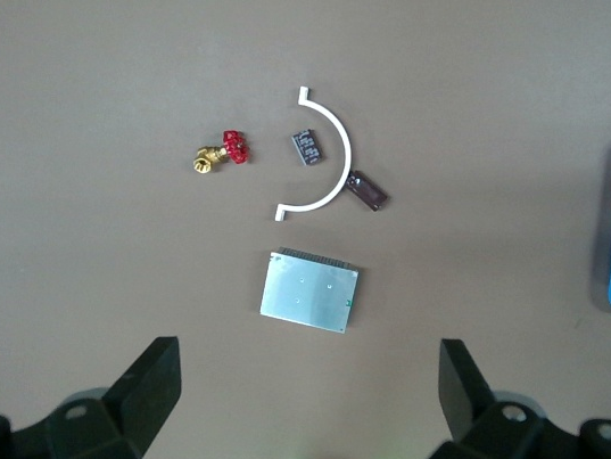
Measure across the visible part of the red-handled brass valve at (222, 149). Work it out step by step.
Actual span ≈ 7.3 cm
Opposite edges: (197, 156), (245, 143)
Span in pixels = √((245 − 197)² + (156 − 143)²) = 50 px
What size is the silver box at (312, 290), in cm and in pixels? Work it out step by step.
Actual span ≈ 12.8 cm
Opposite edges: (266, 279), (351, 299)
Span in pixels = √((351 − 266)² + (299 − 279)²) = 87 px
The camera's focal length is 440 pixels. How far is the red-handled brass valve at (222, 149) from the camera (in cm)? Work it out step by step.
Depth = focal length × actual span / span in pixels = 440 × 7.3 / 50 = 64.2 cm
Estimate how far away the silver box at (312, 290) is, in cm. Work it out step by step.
Depth = focal length × actual span / span in pixels = 440 × 12.8 / 87 = 64.7 cm
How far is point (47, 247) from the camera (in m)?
0.70
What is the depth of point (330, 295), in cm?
64.5
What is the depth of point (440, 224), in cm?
65.9
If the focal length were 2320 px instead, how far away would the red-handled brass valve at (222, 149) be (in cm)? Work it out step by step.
Depth = focal length × actual span / span in pixels = 2320 × 7.3 / 50 = 338.7 cm
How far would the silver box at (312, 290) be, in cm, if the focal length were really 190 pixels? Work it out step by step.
Depth = focal length × actual span / span in pixels = 190 × 12.8 / 87 = 28.0 cm
